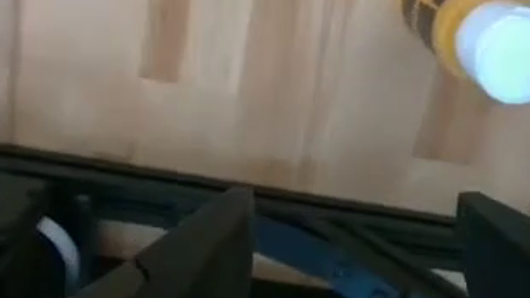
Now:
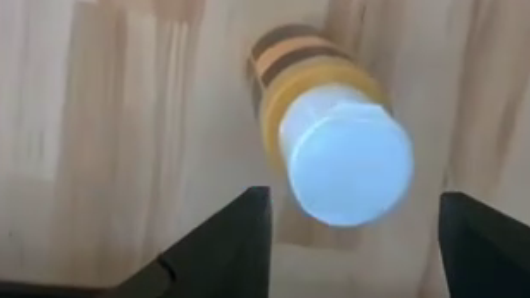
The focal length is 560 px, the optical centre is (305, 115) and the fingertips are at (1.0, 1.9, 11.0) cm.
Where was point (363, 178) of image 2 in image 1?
out of view
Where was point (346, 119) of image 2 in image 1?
[521, 19]
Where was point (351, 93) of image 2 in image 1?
[520, 4]
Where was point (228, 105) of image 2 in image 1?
[381, 33]
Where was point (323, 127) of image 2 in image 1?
[504, 24]
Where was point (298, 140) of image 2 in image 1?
[481, 35]
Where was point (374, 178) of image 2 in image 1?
out of view
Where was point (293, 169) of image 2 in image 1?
[477, 56]
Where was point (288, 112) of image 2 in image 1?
[465, 20]
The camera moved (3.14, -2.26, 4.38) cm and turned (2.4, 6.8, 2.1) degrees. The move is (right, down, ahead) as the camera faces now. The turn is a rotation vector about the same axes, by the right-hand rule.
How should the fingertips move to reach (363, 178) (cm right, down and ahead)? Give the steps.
In image 1: out of view, so can't triangulate
Depth ≈ 11.7 cm
Right of the camera = (x - centre x) · depth / focal length = (363 - 305) · 11.7 / 560 = 1.2 cm
Down from the camera = (y - centre y) · depth / focal length = (178 - 115) · 11.7 / 560 = 1.3 cm
From the fingertips = (right, down, depth) - fingertips = (1.2, 1.3, 11.7) - (1.0, 1.9, 11.0) = (0.2, -0.6, 0.7) cm
If I closed now, would that point be between the fingertips? maybe
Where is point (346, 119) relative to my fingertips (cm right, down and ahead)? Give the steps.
In image 1: (521, 19)
Lens distortion: small
Corrected for the turn = (521, 19) rotated by (-2.4, -6.8, -2.1) degrees = (444, 40)
Disparity in x = 444 - 346 = 98 px
Pixels from centre = 444 - 305 = 139 px
Depth = (focal length · move right - pixels from centre · move ahead) / disparity = (560 · 3.14 - 139 · 4.38) / 98 = (1758.4 - 608.82) / 98 = 1149.58 / 98 = 11.7 cm
Right of the camera = (x - centre x) · depth / focal length = (346 - 305) · 11.7 / 560 = 0.9 cm
Down from the camera = (y - centre y) · depth / focal length = (119 - 115) · 11.7 / 560 = 0.1 cm
From the fingertips = (right, down, depth) - fingertips = (0.9, 0.1, 11.7) - (1.0, 1.9, 11.0) = (-0.1, -1.8, 0.7) cm
If I closed now, would that point be between the fingertips? maybe
